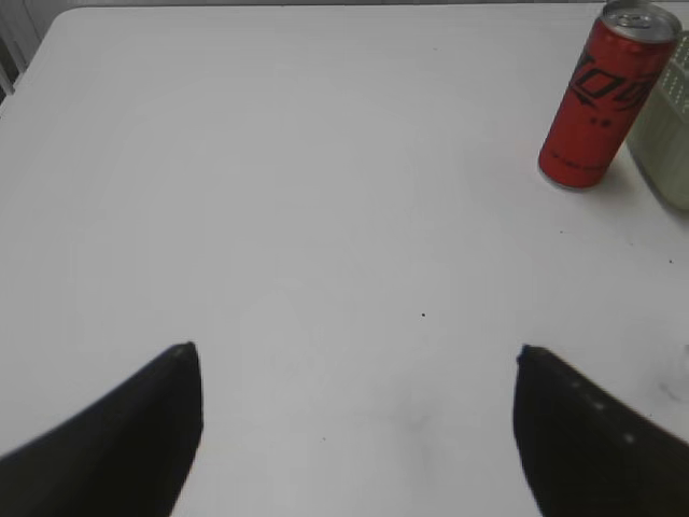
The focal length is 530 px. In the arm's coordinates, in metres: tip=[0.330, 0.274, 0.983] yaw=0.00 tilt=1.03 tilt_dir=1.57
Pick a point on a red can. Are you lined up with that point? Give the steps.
Red can: at (600, 97)
Going straight down, the gripper lands: below the picture
Offset right in the picture ≈ 0.189 m
Offset up in the picture ≈ 0.288 m
Picture right, in the arm's axes = (cos(yaw), sin(yaw)) = (cos(0.00), sin(0.00)) = (1.000, 0.000)
Picture up, in the arm's axes = (-sin(yaw), cos(yaw)) = (0.000, 1.000)
Move = offset right × picture right + offset up × picture up = 0.189 × (1.000, 0.000) + 0.288 × (0.000, 1.000) = (0.189, 0.288) m
Goal = tip + move = (0.330, 0.274) + (0.189, 0.288) = (0.519, 0.562) m
Distance to move = √(0.189² + 0.288²) = 0.344 m
Lined up (within 0.02 m)? 0.344 ≥ 0.02, so no
